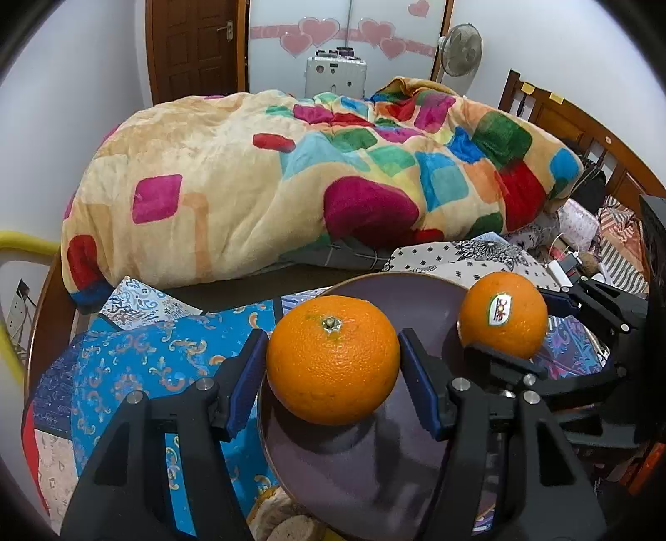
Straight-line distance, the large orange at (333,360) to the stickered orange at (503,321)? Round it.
10 centimetres.
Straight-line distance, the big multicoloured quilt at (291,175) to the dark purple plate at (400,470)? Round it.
35 centimetres.
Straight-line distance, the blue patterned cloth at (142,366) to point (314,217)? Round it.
26 centimetres.
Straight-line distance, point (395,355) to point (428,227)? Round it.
37 centimetres.
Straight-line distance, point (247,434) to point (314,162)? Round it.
33 centimetres.
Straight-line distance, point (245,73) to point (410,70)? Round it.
123 centimetres.
